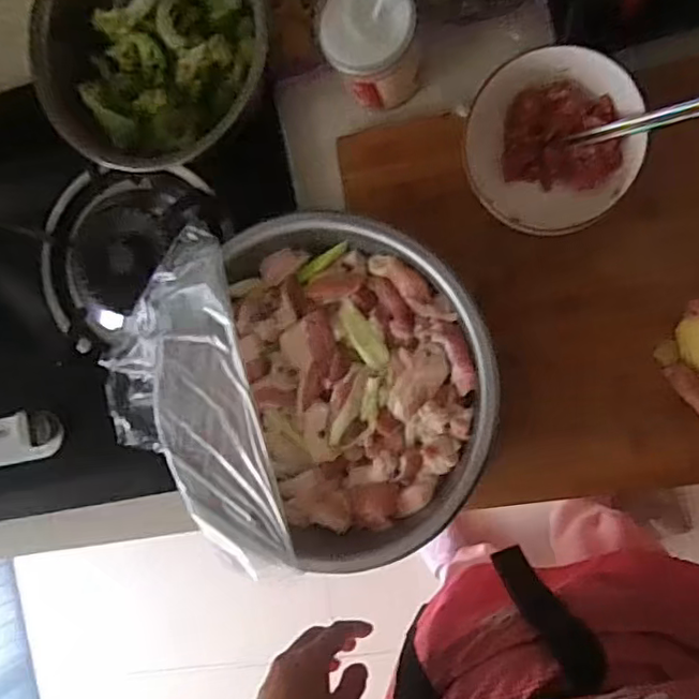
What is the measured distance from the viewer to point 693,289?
549 millimetres

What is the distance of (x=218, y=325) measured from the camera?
574 millimetres

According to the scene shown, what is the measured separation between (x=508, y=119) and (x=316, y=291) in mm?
219

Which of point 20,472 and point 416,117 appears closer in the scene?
point 416,117

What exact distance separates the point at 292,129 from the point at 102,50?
180 mm

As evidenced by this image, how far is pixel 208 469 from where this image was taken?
57.8cm

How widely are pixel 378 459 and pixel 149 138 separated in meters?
0.371

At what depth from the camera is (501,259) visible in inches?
23.84

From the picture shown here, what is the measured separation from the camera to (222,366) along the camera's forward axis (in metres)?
0.574

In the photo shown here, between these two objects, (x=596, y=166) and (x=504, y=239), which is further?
(x=504, y=239)

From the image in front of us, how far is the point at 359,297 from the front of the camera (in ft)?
1.864

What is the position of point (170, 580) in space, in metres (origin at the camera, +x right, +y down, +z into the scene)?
(-0.493, 0.647, 1.776)

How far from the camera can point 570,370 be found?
58.4 cm

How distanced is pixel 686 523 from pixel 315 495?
1.037 m

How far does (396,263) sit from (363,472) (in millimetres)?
188

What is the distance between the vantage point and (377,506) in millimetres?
558

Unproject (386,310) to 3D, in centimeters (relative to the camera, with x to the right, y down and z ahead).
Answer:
(3.3, -3.1, 55.9)

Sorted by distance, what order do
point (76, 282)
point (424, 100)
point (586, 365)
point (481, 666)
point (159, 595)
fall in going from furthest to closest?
point (159, 595) → point (76, 282) → point (424, 100) → point (586, 365) → point (481, 666)

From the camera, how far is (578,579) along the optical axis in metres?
0.588

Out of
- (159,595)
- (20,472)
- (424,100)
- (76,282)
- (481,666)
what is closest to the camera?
(481,666)

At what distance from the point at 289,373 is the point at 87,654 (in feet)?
4.946

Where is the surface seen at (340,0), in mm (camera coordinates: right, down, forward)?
(-5, -281, 568)
